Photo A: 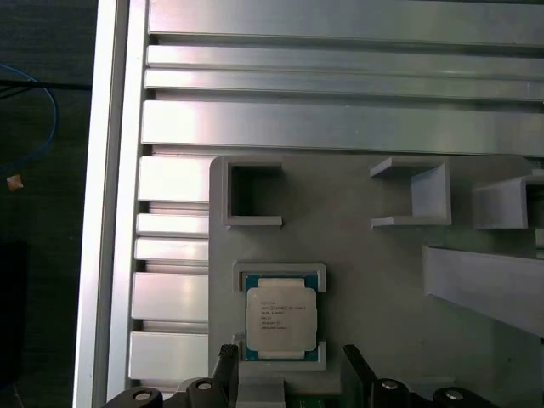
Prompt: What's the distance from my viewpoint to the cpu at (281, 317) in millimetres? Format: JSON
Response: {"value_mm": 204}

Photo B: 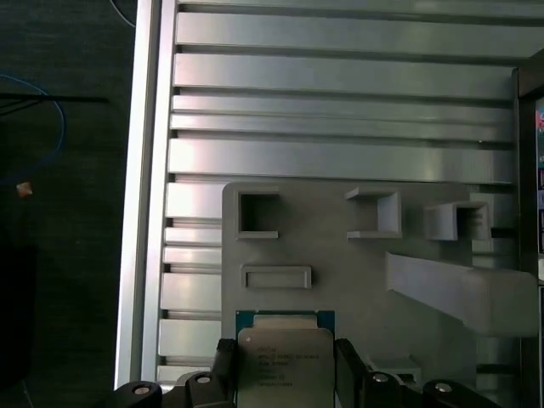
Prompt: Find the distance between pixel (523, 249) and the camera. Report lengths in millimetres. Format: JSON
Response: {"value_mm": 281}

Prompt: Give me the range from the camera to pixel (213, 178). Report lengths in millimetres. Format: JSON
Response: {"value_mm": 302}

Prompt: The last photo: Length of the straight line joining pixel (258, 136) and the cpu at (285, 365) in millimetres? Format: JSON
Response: {"value_mm": 211}

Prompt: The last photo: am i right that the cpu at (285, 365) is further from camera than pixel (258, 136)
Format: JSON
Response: {"value": false}

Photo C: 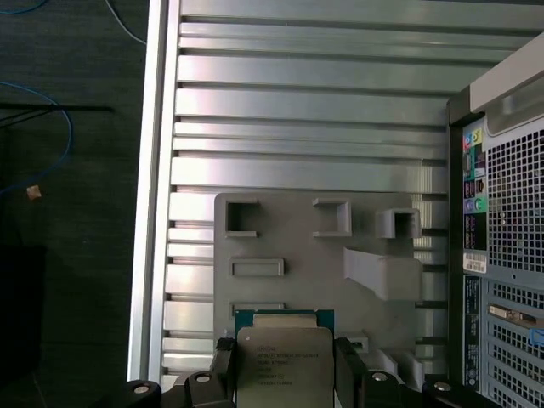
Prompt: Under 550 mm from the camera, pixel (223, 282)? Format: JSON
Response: {"value": true}

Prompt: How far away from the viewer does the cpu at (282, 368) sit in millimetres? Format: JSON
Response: {"value_mm": 141}

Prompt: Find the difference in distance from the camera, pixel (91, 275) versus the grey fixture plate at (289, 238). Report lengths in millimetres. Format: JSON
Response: {"value_mm": 821}

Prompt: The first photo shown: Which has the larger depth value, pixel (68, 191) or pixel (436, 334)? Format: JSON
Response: {"value": "pixel (68, 191)"}

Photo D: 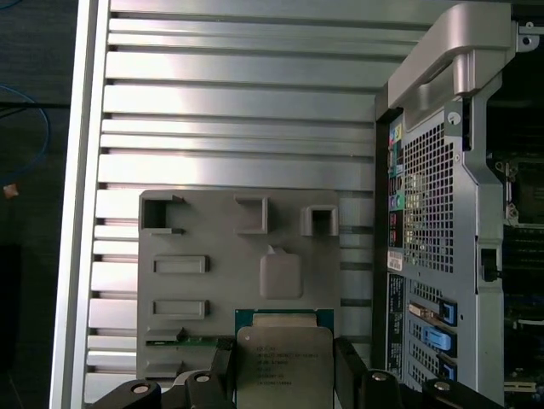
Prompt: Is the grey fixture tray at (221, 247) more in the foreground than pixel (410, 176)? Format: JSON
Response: {"value": false}

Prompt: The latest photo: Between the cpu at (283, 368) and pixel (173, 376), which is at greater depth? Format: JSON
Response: {"value": "pixel (173, 376)"}

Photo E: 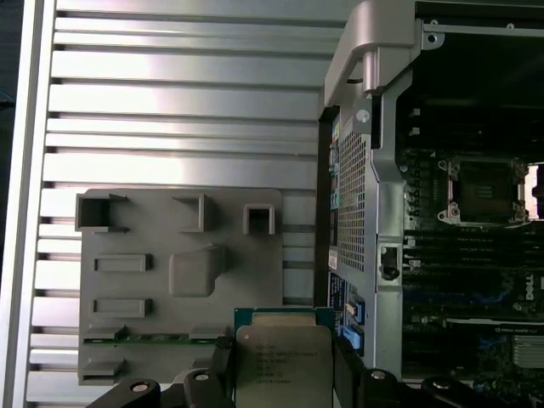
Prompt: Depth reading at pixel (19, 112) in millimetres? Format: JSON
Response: {"value_mm": 376}

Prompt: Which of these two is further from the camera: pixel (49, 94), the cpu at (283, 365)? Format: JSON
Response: {"value": "pixel (49, 94)"}

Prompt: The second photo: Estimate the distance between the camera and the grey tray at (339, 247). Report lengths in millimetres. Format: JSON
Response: {"value_mm": 289}

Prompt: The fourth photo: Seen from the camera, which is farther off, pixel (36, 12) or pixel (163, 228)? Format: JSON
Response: {"value": "pixel (36, 12)"}

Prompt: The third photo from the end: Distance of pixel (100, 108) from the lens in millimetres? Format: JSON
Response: {"value_mm": 1222}

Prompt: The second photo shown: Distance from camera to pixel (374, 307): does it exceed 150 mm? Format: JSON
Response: {"value": true}

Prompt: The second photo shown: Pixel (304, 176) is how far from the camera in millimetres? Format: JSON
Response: {"value_mm": 300}

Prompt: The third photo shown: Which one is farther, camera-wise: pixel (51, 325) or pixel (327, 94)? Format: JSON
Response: {"value": "pixel (51, 325)"}

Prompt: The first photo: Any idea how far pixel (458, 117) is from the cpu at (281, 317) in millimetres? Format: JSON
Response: {"value_mm": 182}

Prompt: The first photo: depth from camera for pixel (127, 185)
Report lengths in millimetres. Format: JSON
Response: {"value_mm": 231}

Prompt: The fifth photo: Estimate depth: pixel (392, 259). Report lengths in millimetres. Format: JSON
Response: {"value_mm": 203}

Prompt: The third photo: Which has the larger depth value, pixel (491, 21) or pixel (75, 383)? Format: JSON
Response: {"value": "pixel (75, 383)"}

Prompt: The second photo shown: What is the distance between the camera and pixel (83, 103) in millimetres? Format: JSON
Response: {"value_mm": 1175}

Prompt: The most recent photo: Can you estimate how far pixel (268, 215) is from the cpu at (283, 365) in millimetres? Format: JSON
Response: {"value_mm": 219}

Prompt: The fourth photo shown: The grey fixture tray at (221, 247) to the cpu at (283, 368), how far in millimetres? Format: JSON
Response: {"value_mm": 231}

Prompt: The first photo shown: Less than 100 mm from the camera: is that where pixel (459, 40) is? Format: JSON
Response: {"value": false}

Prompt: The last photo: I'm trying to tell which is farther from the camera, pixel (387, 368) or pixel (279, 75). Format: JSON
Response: {"value": "pixel (279, 75)"}

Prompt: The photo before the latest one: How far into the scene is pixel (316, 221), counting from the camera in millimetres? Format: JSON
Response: {"value_mm": 357}

